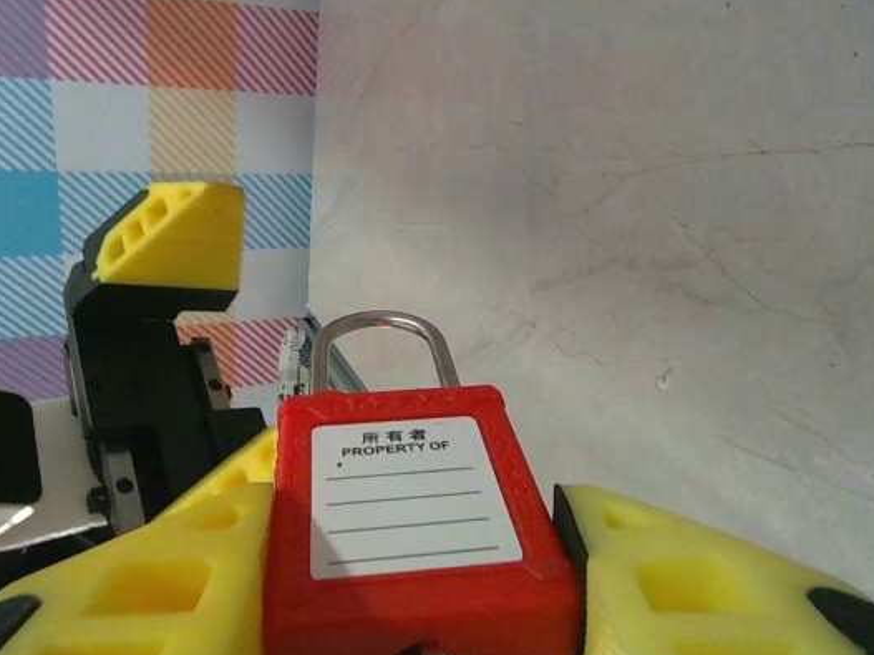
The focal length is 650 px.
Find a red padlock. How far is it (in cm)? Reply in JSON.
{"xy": [413, 544], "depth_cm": 8.2}
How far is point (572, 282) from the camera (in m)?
0.302
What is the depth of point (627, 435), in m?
0.272
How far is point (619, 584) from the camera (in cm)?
6.5
